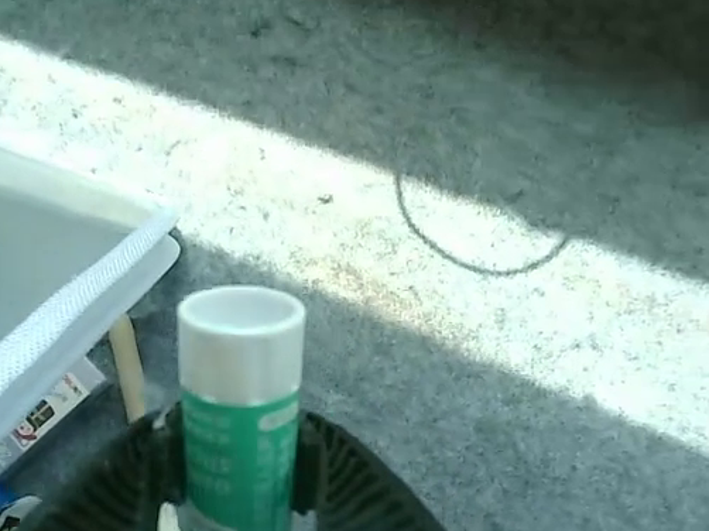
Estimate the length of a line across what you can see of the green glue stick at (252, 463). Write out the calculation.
Physical span ≈ 1.9 cm
Opposite edges: (185, 463), (293, 463)
Span in pixels = 293 − 185 = 108 px
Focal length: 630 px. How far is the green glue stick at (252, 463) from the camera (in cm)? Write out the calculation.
Depth = focal length × physical span ÷ span in pixels = 630 × 1.9 ÷ 108 = 11.1 cm
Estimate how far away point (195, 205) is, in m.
0.29
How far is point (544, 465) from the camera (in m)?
0.27
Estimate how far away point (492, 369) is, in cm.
28.2
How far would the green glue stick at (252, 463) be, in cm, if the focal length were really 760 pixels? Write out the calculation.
Depth = focal length × physical span ÷ span in pixels = 760 × 1.9 ÷ 108 = 13.4 cm
